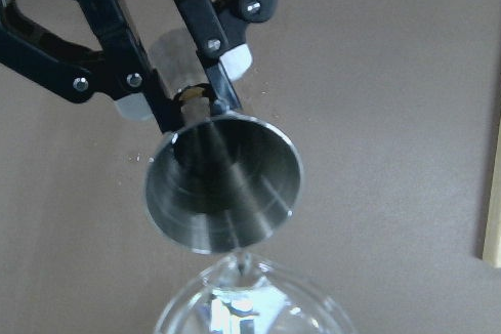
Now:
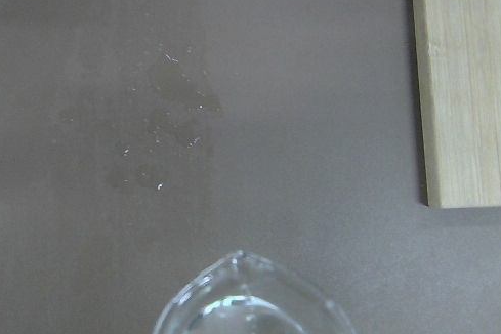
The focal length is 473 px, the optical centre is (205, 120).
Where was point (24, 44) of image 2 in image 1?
hidden
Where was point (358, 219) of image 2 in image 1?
[410, 269]
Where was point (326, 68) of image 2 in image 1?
[404, 116]
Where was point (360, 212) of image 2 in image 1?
[413, 263]
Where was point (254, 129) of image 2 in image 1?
[321, 177]
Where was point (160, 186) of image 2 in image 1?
hidden
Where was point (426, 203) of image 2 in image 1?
[480, 256]
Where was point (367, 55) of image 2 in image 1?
[449, 104]
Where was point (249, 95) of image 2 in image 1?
[320, 142]
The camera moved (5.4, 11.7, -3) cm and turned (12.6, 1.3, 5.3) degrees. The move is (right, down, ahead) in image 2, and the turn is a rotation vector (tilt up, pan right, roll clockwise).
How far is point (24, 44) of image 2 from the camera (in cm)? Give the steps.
In image 1: hidden, so can't triangulate
Depth ≈ 38.7 cm
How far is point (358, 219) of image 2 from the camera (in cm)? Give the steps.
In image 1: (410, 269)
Lens distortion: small
Corrected for the turn = (410, 269) rotated by (-12.6, -1.3, -5.3) degrees = (435, 370)
Parallax in y = 370 - 219 = 151 px
Pixels from centre = 370 - 120 = 250 px
Depth = (focal length · move down - pixels from centre · move ahead) / parallax = (473 · 11.7 - 250 · (-3)) / 151 = (5534.1 - (-750)) / 151 = 6284.1 / 151 = 41.6 cm
